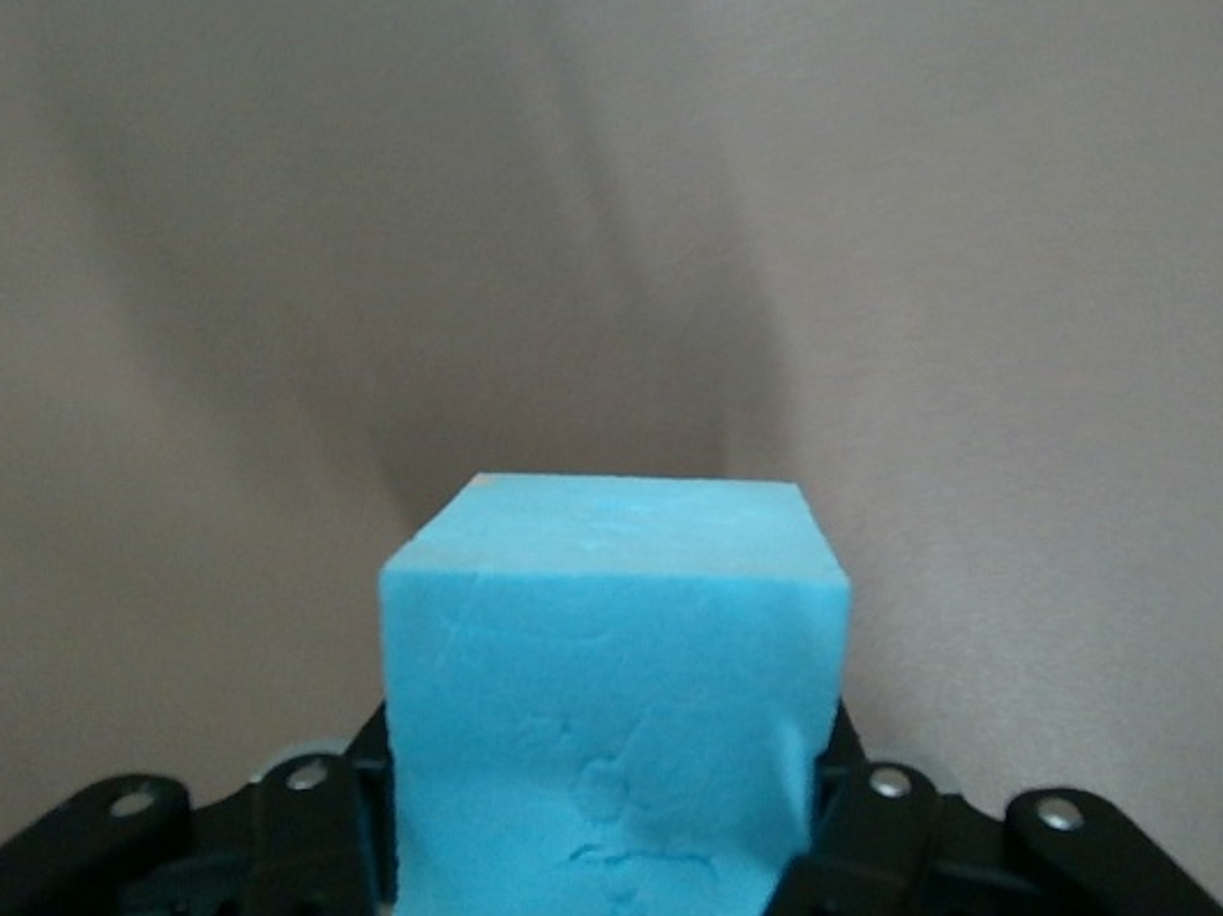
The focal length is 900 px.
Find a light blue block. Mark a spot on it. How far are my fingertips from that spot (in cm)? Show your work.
Where the fingertips would meet: at (622, 724), depth ≈ 16.4 cm
Light blue block: at (612, 647), depth ≈ 11.3 cm
Forward = object depth − fingertip depth = 11.3 − 16.4 = -5.1 cm
Right of the fingertips ≈ 0.2 cm
Down from the fingertips ≈ -2.9 cm
Distance = √(forward² + right² + down²) = √((-5.1)² + 0.2² + (-2.9)²) = 5.9 cm
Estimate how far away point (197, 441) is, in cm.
21.4
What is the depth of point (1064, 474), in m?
0.21
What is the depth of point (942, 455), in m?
0.21
